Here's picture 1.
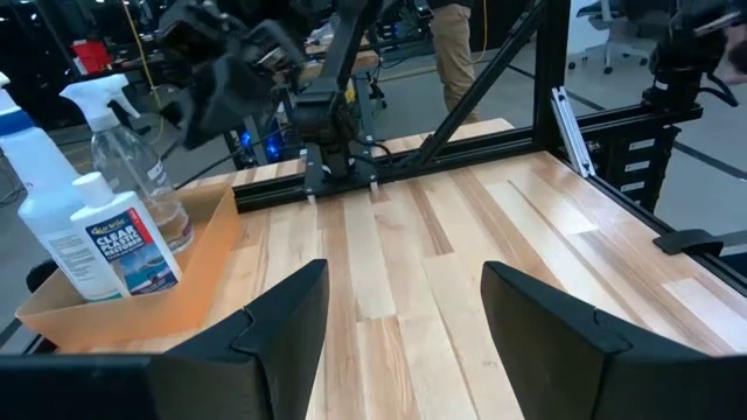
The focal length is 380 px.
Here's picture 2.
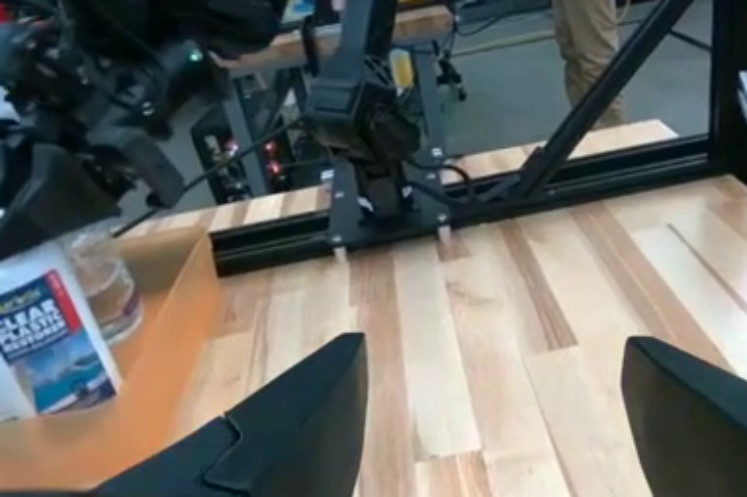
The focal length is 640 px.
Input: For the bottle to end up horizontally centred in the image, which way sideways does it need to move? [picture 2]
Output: right
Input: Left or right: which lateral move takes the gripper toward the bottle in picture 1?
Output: left
